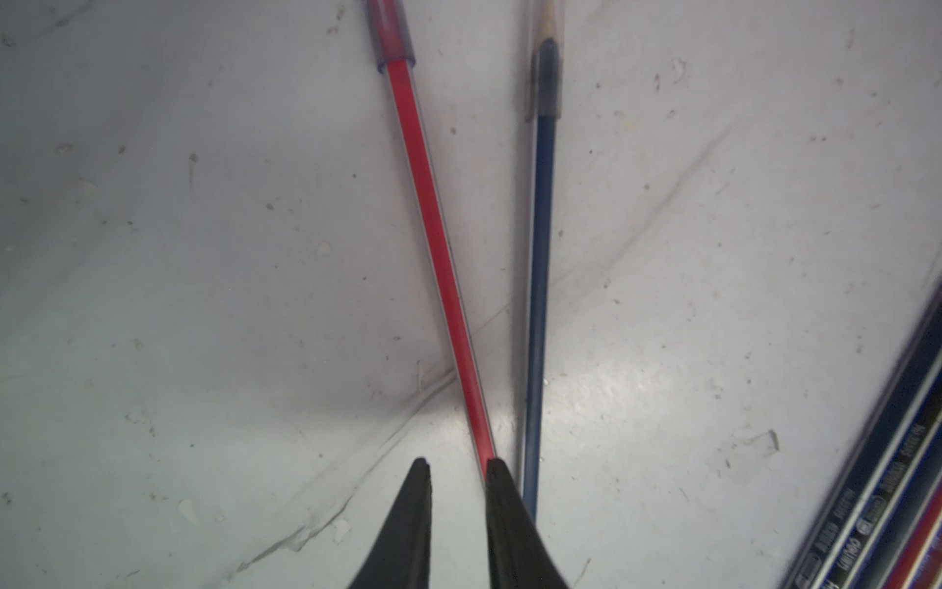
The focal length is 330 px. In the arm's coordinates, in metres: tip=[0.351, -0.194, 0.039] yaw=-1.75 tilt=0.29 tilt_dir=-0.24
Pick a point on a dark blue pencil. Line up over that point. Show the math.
Dark blue pencil: at (540, 265)
Spot straight below the gripper: (462, 432)
Offset right in the image ≈ 0.024 m
Offset up in the image ≈ 0.055 m
Image right, in the arm's axes = (cos(yaw), sin(yaw)) = (cos(-1.75), sin(-1.75)) = (-0.178, -0.984)
Image up, in the arm's axes = (-sin(yaw), cos(yaw)) = (0.984, -0.178)
Move = offset right · image right + offset up · image up = 0.024 · (-0.178, -0.984) + 0.055 · (0.984, -0.178) = (0.050, -0.033) m
New position = tip + move = (0.351, -0.194) + (0.050, -0.033) = (0.401, -0.227) m
Distance to move = √(0.050² + (-0.033)²) = 0.060 m
Lined up to begin with (within 0.02 m)? 0.060 ≥ 0.02, so no
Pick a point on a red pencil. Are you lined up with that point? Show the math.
Red pencil: at (433, 244)
Spot straight below the gripper: (462, 432)
Offset right in the image ≈ -0.009 m
Offset up in the image ≈ 0.061 m
Image right, in the arm's axes = (cos(yaw), sin(yaw)) = (cos(-1.75), sin(-1.75)) = (-0.178, -0.984)
Image up, in the arm's axes = (-sin(yaw), cos(yaw)) = (0.984, -0.178)
Move = offset right · image right + offset up · image up = -0.009 · (-0.178, -0.984) + 0.061 · (0.984, -0.178) = (0.062, -0.002) m
New position = tip + move = (0.351, -0.194) + (0.062, -0.002) = (0.413, -0.196) m
Distance to move = √(0.062² + (-0.002)²) = 0.062 m
Lined up (within 0.02 m)? 0.062 ≥ 0.02, so no
